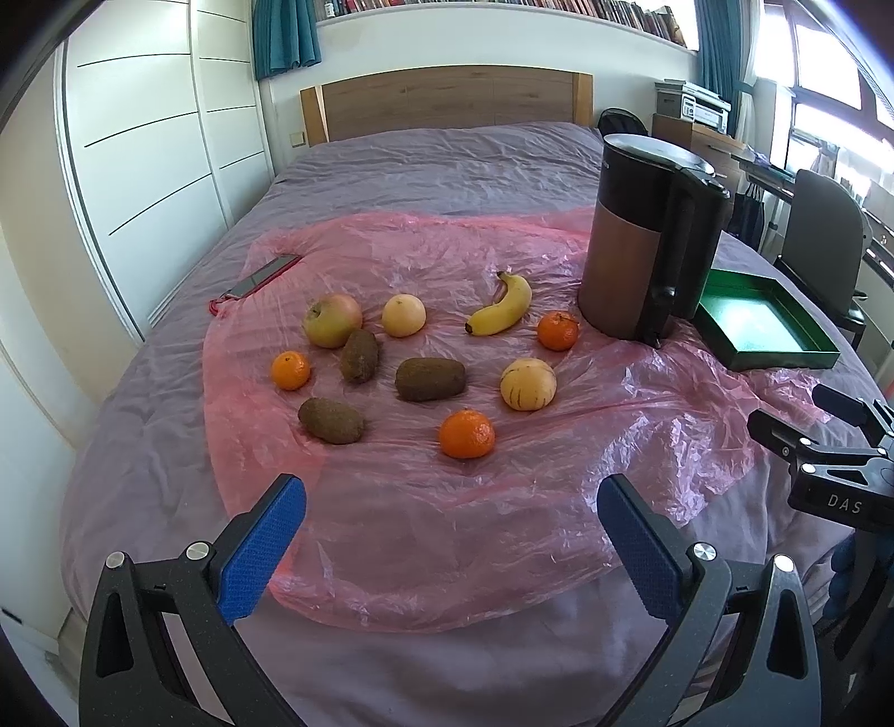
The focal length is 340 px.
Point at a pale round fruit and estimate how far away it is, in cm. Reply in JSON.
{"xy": [405, 311], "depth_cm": 38.6}
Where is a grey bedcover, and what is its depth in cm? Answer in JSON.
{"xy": [554, 662], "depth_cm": 15.5}
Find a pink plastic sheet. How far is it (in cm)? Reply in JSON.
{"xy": [411, 538], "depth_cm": 22.0}
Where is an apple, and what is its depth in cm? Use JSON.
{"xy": [336, 314], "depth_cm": 38.7}
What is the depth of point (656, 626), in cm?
15.6
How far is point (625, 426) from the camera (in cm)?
27.3
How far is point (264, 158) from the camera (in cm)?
141.1
